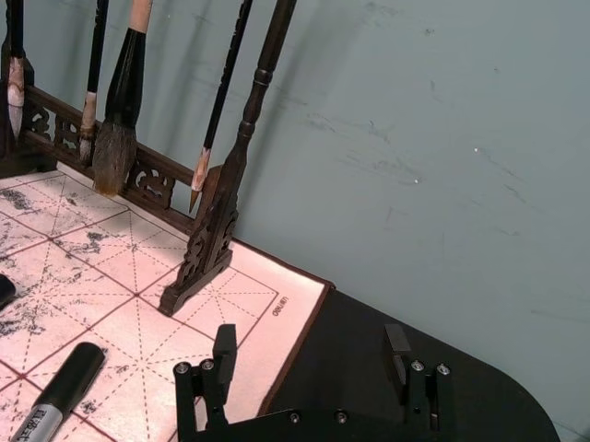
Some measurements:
Pixel [37, 362] — depth? Answer: 234 mm.
Need depth of pixel [317, 16] from the camera. Answer: 349 mm.
At what distance from the camera does pixel [247, 306] appear? Answer: 348 mm.
How far away from the viewer does pixel [92, 288] sit? Answer: 300 mm.
Which is closer: pixel [185, 342], pixel [257, 314]? Answer: Pixel [185, 342].
